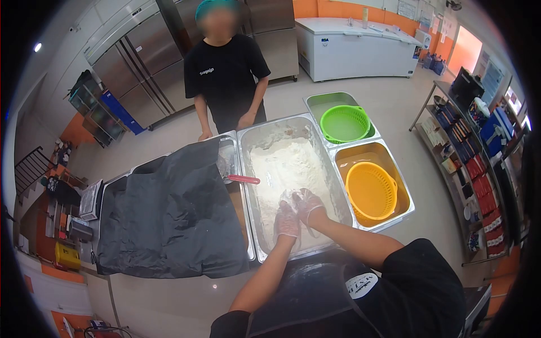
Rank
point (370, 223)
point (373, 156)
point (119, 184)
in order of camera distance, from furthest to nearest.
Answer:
point (119, 184)
point (373, 156)
point (370, 223)

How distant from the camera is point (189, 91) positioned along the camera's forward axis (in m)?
0.783

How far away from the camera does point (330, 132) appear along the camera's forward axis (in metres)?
0.812

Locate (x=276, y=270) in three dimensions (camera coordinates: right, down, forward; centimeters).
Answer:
(1.5, 24.3, 39.5)

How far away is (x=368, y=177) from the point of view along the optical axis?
1.962 ft

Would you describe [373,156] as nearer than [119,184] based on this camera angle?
Yes

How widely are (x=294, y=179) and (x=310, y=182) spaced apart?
7.4cm

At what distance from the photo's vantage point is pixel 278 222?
0.467 m

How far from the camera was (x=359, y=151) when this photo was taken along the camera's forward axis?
754 mm

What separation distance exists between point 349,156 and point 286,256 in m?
0.589

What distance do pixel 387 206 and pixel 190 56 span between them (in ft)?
3.662

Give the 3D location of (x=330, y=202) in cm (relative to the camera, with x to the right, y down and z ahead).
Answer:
(23.9, 11.0, 66.6)

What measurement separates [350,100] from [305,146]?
13.40 inches

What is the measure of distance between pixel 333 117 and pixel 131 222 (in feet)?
3.636

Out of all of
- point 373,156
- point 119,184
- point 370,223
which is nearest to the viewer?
point 370,223

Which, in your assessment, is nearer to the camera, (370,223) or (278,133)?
(370,223)

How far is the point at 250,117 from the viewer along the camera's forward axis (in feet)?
3.221

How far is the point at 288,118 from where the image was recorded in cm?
71.7

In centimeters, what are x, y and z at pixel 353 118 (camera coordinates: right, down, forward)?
(40.9, -27.9, 76.0)

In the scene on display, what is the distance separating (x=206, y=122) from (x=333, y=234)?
86.5 cm

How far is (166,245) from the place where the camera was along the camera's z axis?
0.534 m

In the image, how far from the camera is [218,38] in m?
0.621
